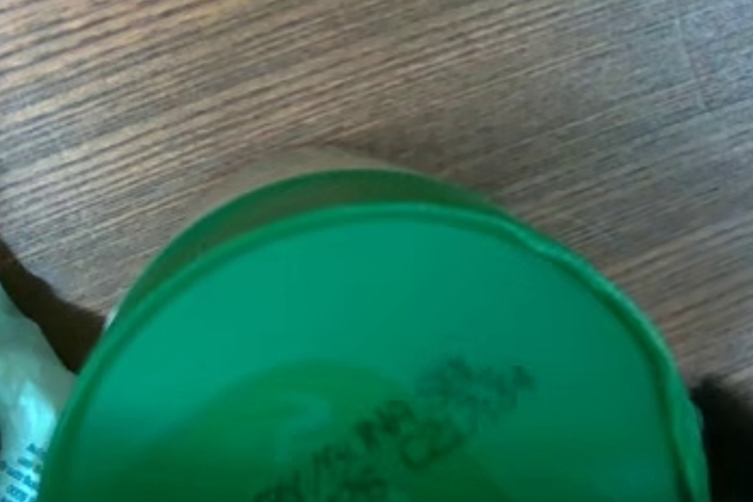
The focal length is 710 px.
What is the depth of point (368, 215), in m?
0.068
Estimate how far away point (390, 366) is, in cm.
6.8
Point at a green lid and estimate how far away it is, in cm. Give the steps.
Location: (379, 384)
Endpoints: (86, 364), (670, 361)
Apparent span = √((670 − 86)² + (364 − 361)²) = 584 px
Actual span ≈ 5.8 cm
Depth = focal length × actual span / apparent span = 710 × 5.8 / 584 = 7.1 cm
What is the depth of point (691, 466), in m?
0.071
